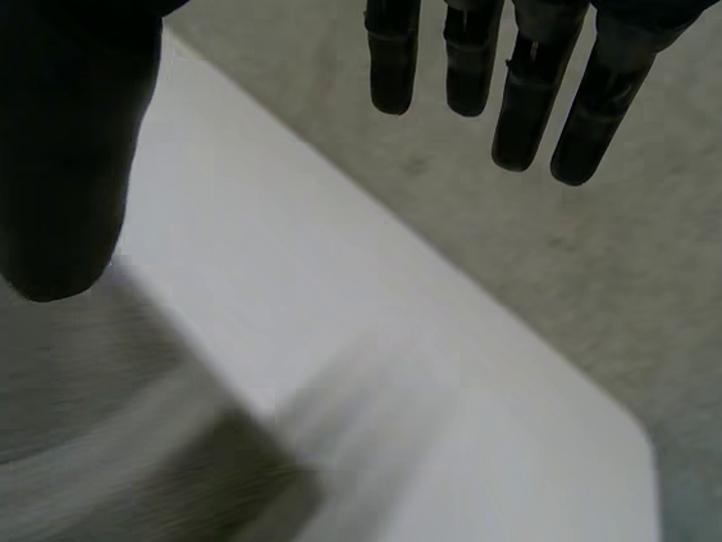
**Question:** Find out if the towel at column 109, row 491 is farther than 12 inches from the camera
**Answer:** no

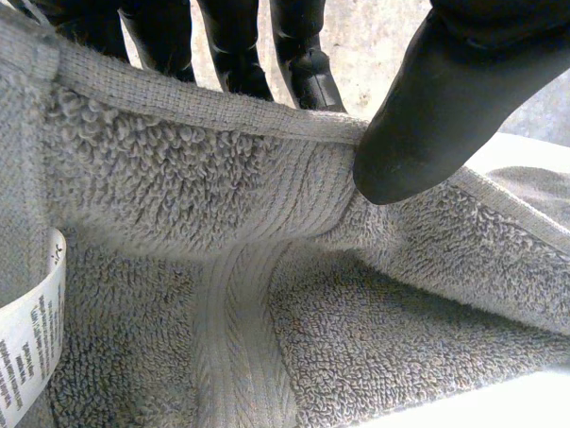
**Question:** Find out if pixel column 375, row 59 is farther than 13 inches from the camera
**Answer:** yes

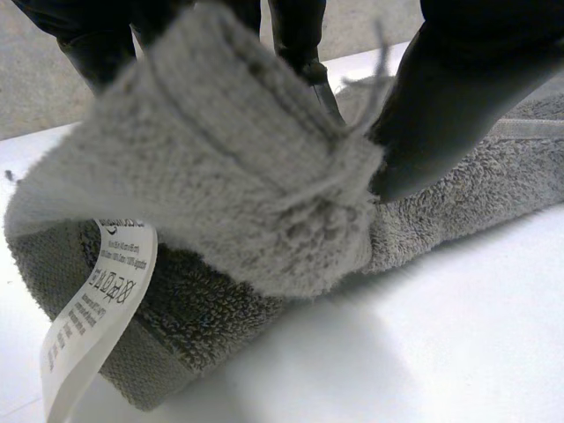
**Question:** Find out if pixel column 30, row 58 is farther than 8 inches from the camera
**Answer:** yes

